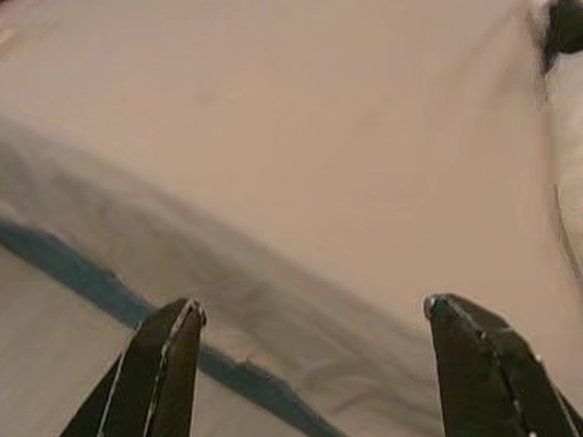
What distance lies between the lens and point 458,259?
0.594 metres

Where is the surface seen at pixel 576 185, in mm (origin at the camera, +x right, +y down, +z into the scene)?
(270, -31, 602)

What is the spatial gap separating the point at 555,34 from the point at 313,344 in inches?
17.39

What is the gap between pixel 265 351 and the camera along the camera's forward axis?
0.747m

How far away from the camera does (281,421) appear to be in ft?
3.144

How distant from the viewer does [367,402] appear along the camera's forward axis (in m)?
0.673

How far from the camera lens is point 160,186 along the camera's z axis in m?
0.710

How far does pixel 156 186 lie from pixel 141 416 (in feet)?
2.146

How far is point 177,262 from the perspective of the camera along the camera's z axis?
741 millimetres

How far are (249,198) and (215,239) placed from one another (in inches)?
2.28

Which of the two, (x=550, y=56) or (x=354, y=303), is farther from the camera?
(x=550, y=56)

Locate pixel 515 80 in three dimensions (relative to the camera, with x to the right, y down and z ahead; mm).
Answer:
(267, -162, 761)

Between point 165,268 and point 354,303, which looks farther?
point 165,268

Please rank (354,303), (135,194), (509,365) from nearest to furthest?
1. (509,365)
2. (354,303)
3. (135,194)

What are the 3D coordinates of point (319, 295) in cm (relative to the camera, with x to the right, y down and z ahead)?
(2.7, 7.7, 61.6)

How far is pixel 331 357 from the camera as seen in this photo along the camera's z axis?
0.655m

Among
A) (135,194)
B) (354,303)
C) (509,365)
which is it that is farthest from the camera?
(135,194)

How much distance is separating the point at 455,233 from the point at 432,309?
51.8cm

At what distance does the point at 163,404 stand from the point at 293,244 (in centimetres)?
55.4

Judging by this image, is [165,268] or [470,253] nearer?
[470,253]

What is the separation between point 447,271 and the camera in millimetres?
586

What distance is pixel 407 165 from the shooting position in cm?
68.5

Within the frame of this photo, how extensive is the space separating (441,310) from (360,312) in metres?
0.493
